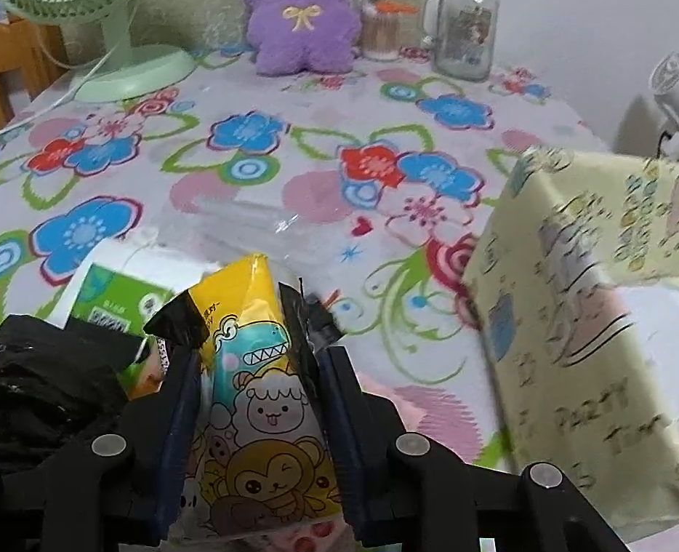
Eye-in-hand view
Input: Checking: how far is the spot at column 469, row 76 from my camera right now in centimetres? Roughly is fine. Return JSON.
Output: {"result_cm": 51}
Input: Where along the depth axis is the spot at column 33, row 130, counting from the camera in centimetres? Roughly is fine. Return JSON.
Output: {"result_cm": 39}
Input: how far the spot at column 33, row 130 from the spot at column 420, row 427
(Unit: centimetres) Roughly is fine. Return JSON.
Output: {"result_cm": 48}
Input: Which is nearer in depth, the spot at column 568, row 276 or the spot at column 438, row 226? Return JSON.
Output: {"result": "spot at column 568, row 276"}
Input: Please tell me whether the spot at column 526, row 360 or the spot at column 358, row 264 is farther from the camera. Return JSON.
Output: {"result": "spot at column 358, row 264"}
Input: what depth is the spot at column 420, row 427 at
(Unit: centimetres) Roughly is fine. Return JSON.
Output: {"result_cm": 20}
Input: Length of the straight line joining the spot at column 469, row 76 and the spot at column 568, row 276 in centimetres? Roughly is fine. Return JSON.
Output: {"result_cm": 45}
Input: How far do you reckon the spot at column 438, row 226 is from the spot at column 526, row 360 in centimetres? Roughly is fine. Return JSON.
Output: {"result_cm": 14}
